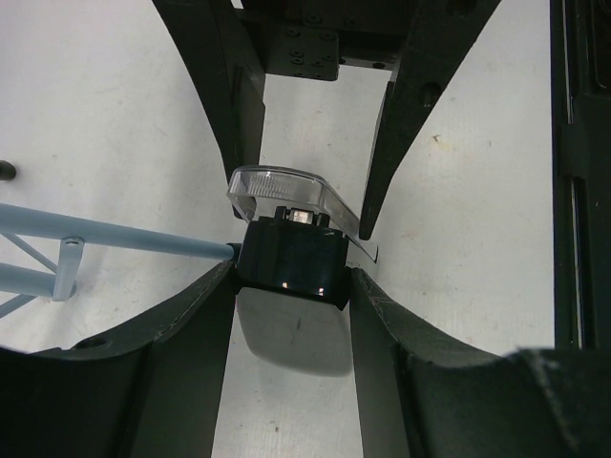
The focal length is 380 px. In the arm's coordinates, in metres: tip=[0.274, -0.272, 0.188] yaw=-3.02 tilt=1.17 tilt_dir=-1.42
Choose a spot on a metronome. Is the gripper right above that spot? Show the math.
Metronome: pixel (286, 260)
Where the gripper would land: (290, 276)
Error right in the image ≈ 0.000 m
Error up in the image ≈ 0.003 m
Image right, in the arm's axes = (cos(yaw), sin(yaw)) = (cos(-3.02), sin(-3.02)) = (-0.993, -0.121)
Image up, in the arm's axes = (-sin(yaw), cos(yaw)) = (0.121, -0.993)
Move = error right × image right + error up × image up = 0.000 × (-0.993, -0.121) + 0.003 × (0.121, -0.993) = (0.000, -0.003) m
New position = tip + move = (0.274, -0.272) + (0.000, -0.003) = (0.274, -0.275) m
Distance to move = √(0.000² + (-0.003)²) = 0.003 m
Lined up (within 0.02 m)? 0.003 < 0.02, so yes
